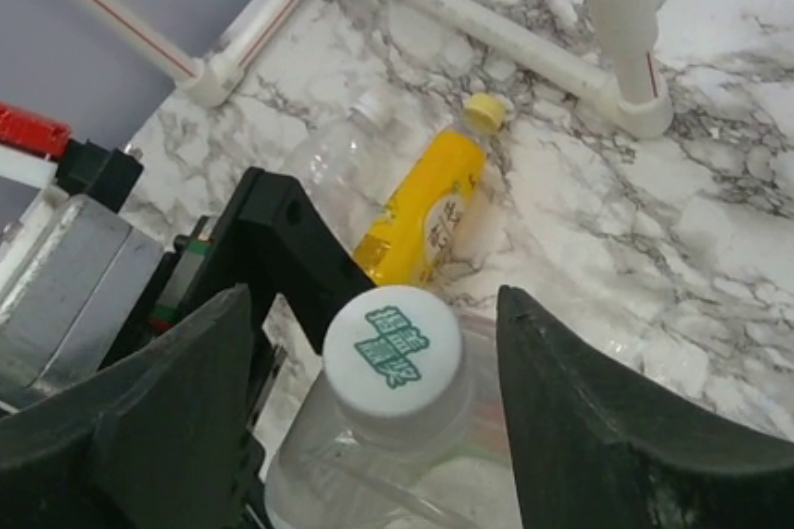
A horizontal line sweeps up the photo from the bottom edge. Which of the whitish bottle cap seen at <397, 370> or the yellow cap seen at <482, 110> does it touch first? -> The whitish bottle cap.
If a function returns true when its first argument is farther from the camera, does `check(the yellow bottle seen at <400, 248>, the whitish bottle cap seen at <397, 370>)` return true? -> Yes.
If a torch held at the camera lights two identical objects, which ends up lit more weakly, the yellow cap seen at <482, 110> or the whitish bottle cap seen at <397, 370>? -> The yellow cap.
